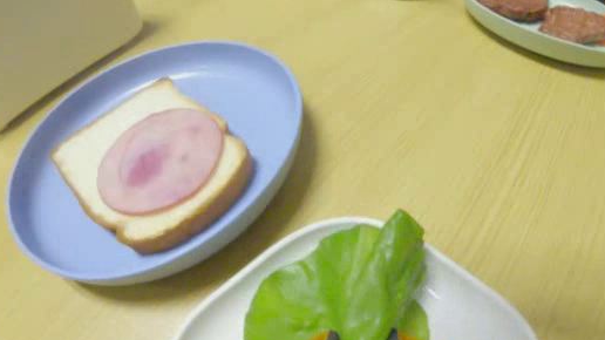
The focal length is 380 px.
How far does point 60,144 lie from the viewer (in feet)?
0.806

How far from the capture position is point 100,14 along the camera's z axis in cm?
32.8

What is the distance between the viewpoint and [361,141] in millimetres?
255

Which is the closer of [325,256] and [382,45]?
[325,256]

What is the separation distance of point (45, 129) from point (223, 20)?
252 mm

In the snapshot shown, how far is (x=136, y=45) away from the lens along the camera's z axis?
0.393m

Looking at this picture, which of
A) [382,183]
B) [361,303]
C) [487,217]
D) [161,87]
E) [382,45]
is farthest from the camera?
[382,45]

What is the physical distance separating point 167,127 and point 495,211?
0.690 ft

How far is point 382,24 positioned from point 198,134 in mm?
247

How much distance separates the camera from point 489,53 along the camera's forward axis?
30.9 centimetres

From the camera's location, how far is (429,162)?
9.24 inches

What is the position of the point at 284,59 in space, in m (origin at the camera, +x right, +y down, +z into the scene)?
(-0.019, -0.116, 0.339)

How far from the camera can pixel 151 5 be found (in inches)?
19.67

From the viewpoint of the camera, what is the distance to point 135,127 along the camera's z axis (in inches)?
9.60

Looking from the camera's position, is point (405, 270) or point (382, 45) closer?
point (405, 270)

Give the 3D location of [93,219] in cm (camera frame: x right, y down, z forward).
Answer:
(-12.6, 3.1, 20.3)

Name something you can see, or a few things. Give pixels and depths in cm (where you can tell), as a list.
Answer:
- white tray (482, 330): 14.7 cm
- green lettuce leaf (342, 289): 15.3 cm
- blue plate (249, 96): 26.9 cm
- bread slice (83, 160): 23.2 cm
- white toaster (31, 31)
- round pink ham slice (158, 160): 21.9 cm

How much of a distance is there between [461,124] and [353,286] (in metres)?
0.166
